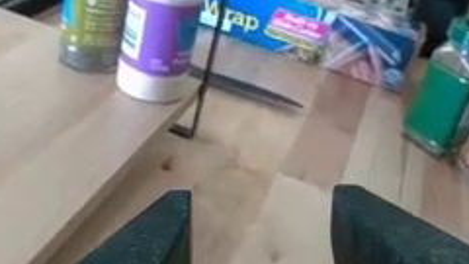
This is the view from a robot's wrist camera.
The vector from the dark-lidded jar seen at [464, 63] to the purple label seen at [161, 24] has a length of 24.1 cm.
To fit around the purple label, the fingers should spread 4.4 cm.
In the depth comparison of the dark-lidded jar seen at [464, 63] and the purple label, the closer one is the purple label.
